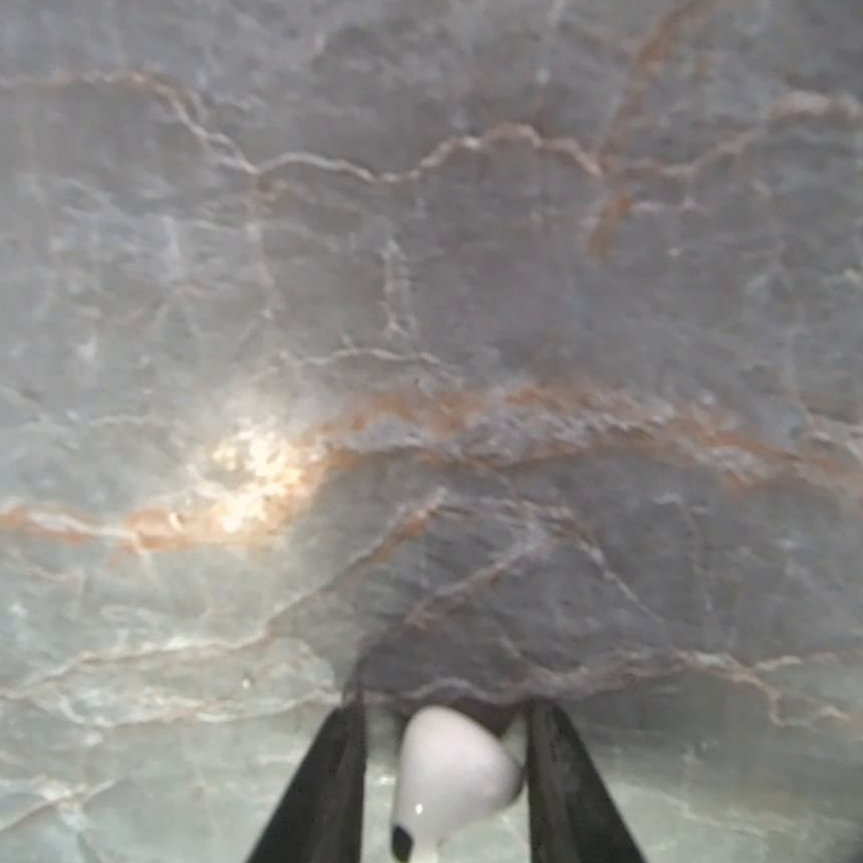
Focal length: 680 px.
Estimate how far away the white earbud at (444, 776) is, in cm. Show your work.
True size ≈ 1.9 cm
Endpoints: (390, 833), (489, 731)
Apparent size = √((489 − 390)² + (833 − 731)²) = 142 px
Depth = focal length × true size ÷ apparent size = 680 × 1.9 ÷ 142 = 9.1 cm
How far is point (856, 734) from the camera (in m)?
0.09
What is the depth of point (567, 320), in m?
0.08
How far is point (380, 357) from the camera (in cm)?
8.0
